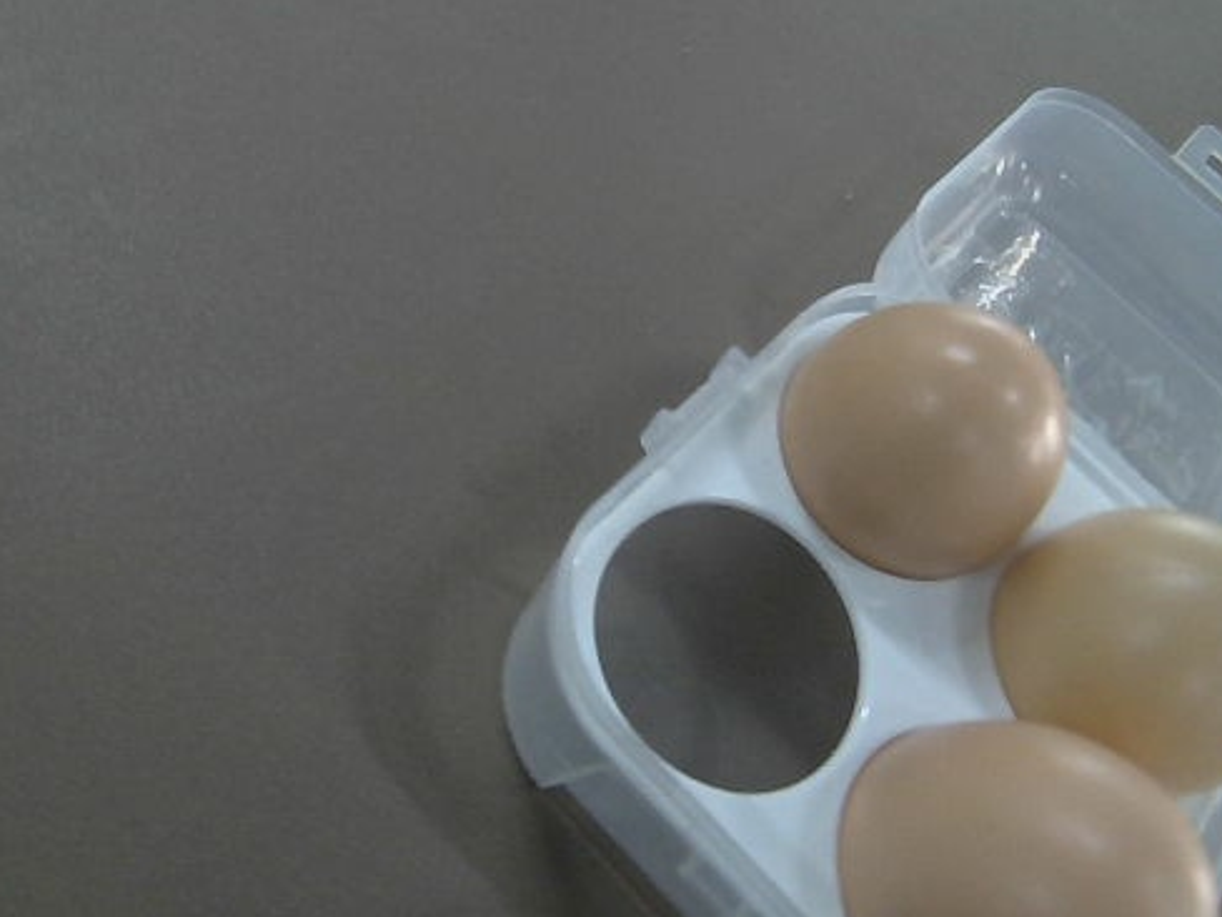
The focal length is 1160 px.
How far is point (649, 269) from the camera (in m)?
0.238
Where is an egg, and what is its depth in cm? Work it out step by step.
Position in the image: (1007, 850)
Endpoints: (840, 849), (1200, 849)
Size in the image = 1200 - 840 = 360 px
Real size ≈ 4.4 cm
Distance = focal length × real size / size in the image = 1160 × 4.4 / 360 = 14.2 cm
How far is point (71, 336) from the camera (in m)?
0.188
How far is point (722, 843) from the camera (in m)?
0.153
